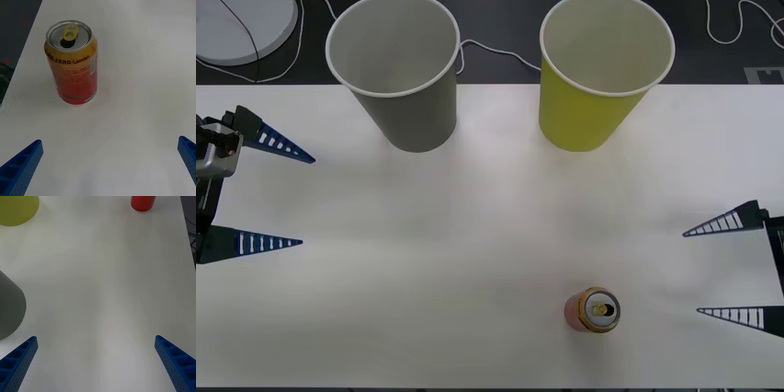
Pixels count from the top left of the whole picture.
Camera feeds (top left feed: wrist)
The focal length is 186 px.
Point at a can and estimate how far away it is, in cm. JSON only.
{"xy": [72, 63], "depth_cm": 21.5}
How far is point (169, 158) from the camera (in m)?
0.27
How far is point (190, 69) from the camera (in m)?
0.37
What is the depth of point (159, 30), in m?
0.43
